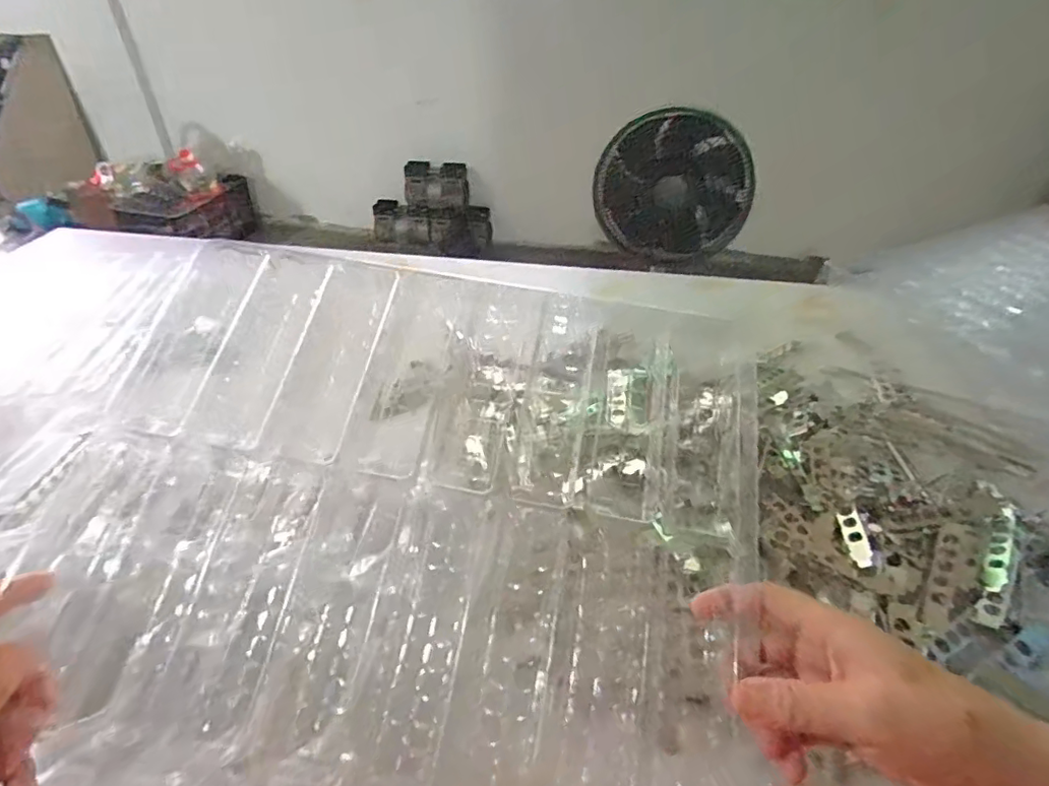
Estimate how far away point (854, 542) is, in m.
0.526
